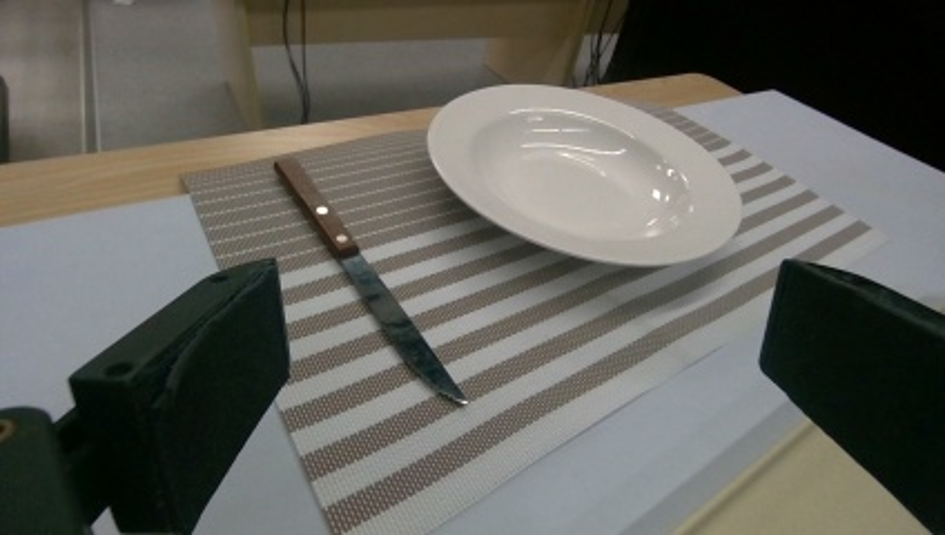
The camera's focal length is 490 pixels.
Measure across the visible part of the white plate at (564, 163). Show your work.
Physical size ~ 20.6 cm
Edges: (433, 125), (737, 226)
Apparent size = sqrt((737 - 433)**2 + (226 - 125)**2) = 320 px
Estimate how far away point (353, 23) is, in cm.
136.9
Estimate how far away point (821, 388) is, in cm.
8.2
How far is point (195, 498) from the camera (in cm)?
6.3
